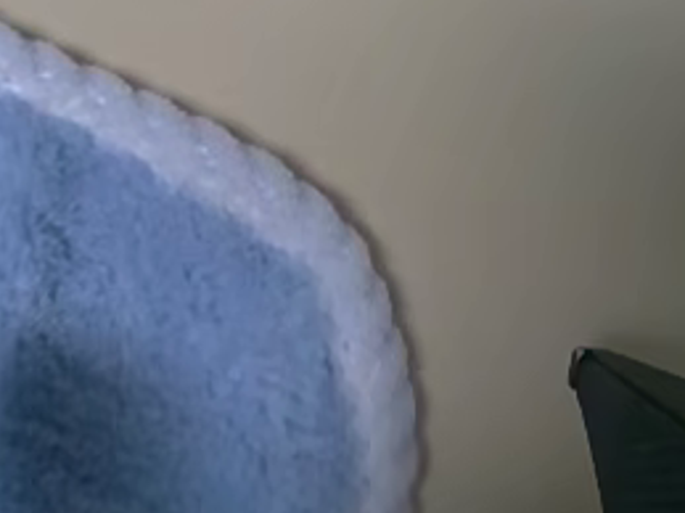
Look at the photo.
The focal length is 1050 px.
**How far are pixel (321,387) and pixel (300,115) from each other, in inches?**
1.5 in

**Tell me the distance between the camera and pixel (265,329). In inches, please.**
5.7 in

**How far off is pixel (289,62) from pixel (62,445), in inches?**
2.4 in

